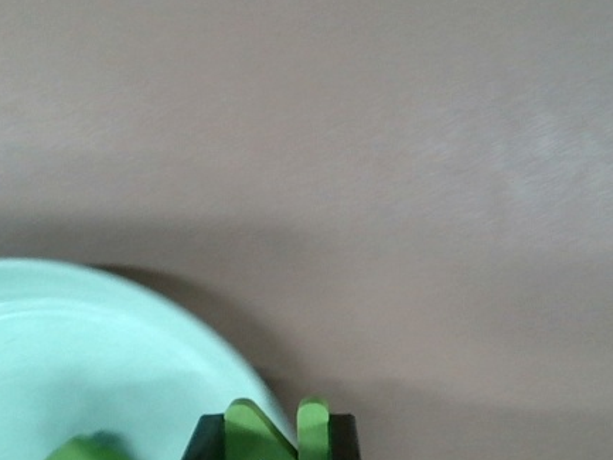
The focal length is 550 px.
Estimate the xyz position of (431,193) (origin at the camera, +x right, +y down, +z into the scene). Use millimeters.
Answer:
(46, -13, 200)

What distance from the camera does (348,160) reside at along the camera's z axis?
0.201m

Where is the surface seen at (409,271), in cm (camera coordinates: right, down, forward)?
(3.8, 1.5, 20.1)

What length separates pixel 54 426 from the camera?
20.6 cm

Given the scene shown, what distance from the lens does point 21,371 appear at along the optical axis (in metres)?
0.204

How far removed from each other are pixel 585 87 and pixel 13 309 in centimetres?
22.2

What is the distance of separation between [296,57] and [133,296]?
0.336 feet

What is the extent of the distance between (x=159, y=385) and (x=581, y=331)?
0.158 m

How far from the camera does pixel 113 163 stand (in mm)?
204

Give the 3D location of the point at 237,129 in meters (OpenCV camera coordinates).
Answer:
(-0.025, -0.037, 0.202)

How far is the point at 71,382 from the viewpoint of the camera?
0.671 feet

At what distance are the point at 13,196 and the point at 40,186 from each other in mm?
11

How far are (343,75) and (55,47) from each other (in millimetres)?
106

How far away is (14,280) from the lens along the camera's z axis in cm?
18.7

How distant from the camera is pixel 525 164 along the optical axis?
0.198 meters

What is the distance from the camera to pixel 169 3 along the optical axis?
20.1 centimetres

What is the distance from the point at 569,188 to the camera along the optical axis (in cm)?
19.8

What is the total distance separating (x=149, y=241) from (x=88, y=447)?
0.080 metres
